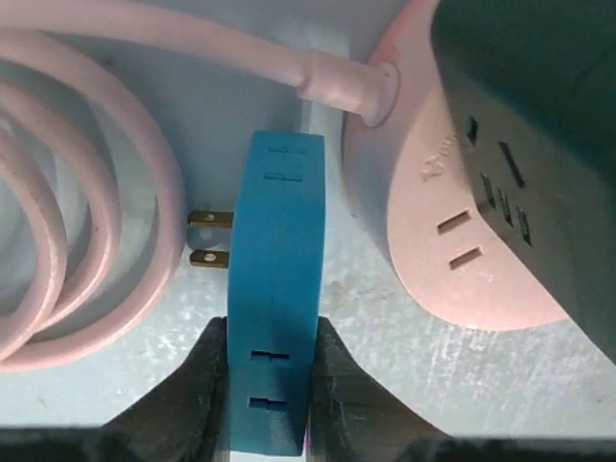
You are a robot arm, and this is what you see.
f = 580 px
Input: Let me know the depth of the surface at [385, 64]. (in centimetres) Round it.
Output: around 13 cm
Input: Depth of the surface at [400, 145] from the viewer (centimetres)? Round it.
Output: around 12 cm
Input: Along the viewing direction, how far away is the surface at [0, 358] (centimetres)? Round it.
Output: around 14 cm
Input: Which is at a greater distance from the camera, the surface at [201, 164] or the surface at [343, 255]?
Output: the surface at [343, 255]
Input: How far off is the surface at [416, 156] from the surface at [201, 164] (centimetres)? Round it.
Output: around 5 cm
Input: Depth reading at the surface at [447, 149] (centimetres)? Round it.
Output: around 12 cm
